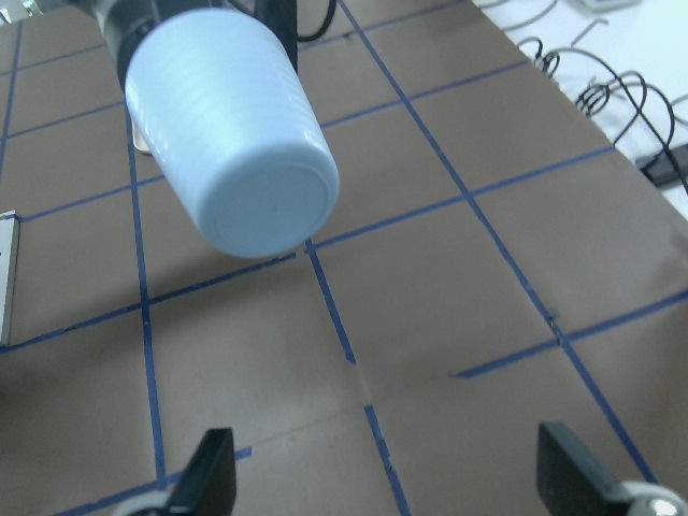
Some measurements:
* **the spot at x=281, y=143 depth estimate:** 7 in
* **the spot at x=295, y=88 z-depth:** 8 in
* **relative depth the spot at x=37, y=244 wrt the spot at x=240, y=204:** 23 in
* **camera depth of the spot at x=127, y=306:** 27 in
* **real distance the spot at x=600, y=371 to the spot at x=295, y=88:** 20 in
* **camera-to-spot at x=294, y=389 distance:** 23 in
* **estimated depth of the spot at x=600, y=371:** 22 in
